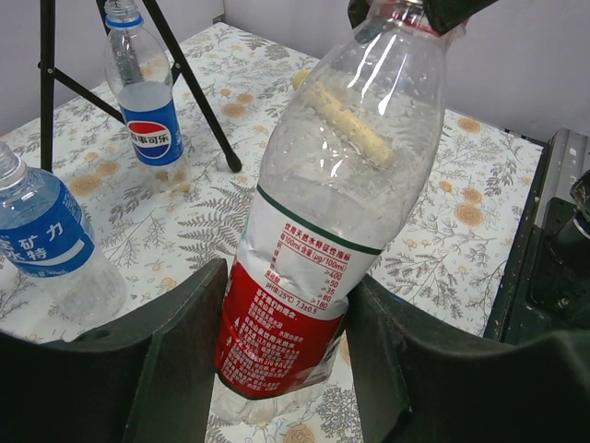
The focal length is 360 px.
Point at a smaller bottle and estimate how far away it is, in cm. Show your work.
Pixel: (46, 231)
Edges: (19, 269), (80, 206)
Apparent size = sqrt((80 - 19)**2 + (269 - 206)**2) = 88 px
Physical size ~ 6.8 cm
Distance from the camera = focal length * physical size / apparent size = 360 * 6.8 / 88 = 27.8 cm
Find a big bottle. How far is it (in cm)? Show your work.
Pixel: (348, 159)
Edges: (260, 179), (387, 242)
Apparent size = sqrt((387 - 260)**2 + (242 - 179)**2) = 142 px
Physical size ~ 4.4 cm
Distance from the camera = focal length * physical size / apparent size = 360 * 4.4 / 142 = 11.2 cm
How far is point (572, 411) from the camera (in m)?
0.036
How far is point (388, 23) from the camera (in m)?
0.104
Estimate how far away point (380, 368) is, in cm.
9.4
